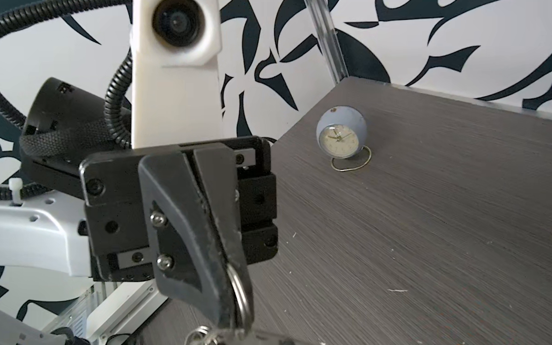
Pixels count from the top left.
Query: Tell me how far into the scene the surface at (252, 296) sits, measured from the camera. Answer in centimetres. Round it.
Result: 9 centimetres
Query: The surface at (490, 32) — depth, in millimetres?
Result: 516 millimetres
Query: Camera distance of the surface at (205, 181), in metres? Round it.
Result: 0.13 metres
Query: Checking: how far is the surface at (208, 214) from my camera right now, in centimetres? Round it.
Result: 12 centimetres
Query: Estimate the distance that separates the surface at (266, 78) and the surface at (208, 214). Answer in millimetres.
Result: 694 millimetres
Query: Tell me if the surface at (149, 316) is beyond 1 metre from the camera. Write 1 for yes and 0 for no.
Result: 0
